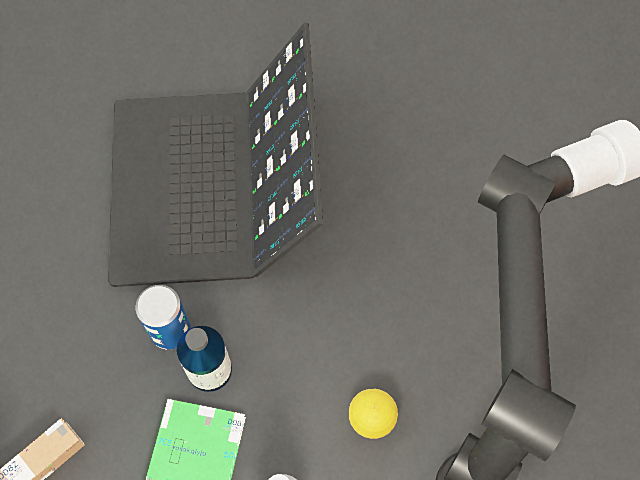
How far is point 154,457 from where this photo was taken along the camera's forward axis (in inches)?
51.61

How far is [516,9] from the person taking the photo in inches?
65.72

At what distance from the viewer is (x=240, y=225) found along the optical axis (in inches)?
58.03

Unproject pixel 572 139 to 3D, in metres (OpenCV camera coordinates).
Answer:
(0.445, -0.177, 1.554)

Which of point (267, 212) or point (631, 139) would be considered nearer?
point (631, 139)

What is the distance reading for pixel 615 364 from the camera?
4.555ft

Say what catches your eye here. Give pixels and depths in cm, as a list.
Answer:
- laptop (216,178): 150.9 cm
- bottle (204,358): 125.5 cm

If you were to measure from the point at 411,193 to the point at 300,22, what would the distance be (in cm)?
40.9

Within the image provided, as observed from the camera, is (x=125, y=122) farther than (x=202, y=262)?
Yes

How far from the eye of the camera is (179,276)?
1437 mm

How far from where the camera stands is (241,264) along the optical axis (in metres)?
1.445

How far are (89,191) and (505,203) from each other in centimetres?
73.7

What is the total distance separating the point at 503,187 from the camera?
1.150 metres

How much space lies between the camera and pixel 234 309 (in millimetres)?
1426

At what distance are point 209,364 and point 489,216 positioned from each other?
54.7cm

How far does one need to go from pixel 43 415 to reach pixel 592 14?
1.210 m

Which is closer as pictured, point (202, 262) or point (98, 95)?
point (202, 262)

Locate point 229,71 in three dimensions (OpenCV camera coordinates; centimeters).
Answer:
(-16.6, -30.9, 161.3)
